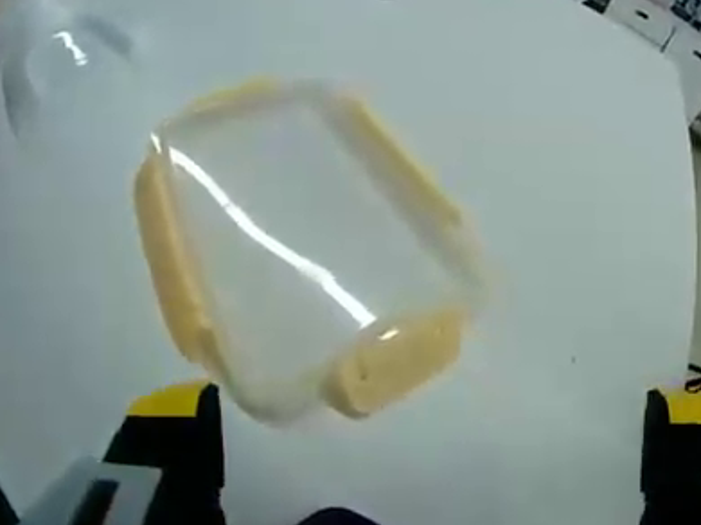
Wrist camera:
In the actual world, the white table seen at (554, 133) is how far from the point at (272, 245)?
(A) 26.2 cm (B) 74.0 cm (C) 44.1 cm (D) 15.6 cm
(A)

The white table seen at (554, 133) is how far from the camera?
(A) 16.1 cm (B) 29.1 cm
(B)

Camera distance of the point at (376, 193)?
(A) 22.8 cm (B) 96.0 cm (C) 46.8 cm (D) 197.0 cm
(A)

Work out how far the point at (193, 133) is from the camera's viewpoint.
(A) 53.4 cm (B) 24.3 cm
(B)

In this picture, how far from the camera is the point at (329, 18)?
(A) 56.1 cm (B) 36.7 cm (C) 15.7 cm (D) 24.0 cm
(B)

the camera and the point at (563, 468) less than 8.7 cm apart?
(A) Yes (B) No
(B)

Roughly how far is the point at (563, 468) from the point at (376, 193) in the actual scene?
(A) 70.2 cm (B) 18.7 cm (C) 36.3 cm
(B)

Of the point at (401, 369) and the point at (257, 13), which one is farther from the camera?
(A) the point at (257, 13) (B) the point at (401, 369)
(A)

